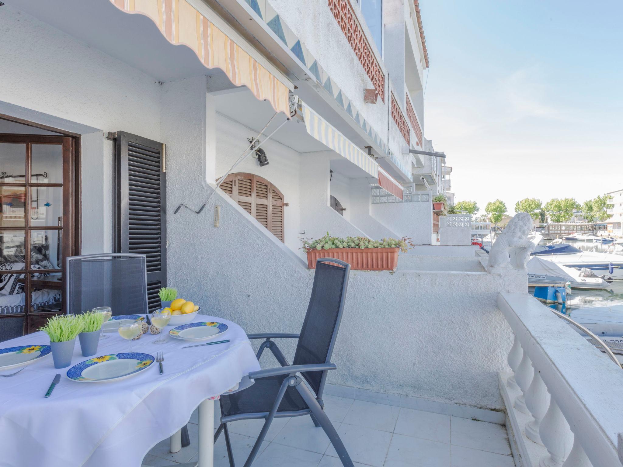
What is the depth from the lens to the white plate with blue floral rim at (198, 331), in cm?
197.4
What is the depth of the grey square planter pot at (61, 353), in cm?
145.4
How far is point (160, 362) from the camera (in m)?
1.553
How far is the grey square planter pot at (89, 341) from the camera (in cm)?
159.9
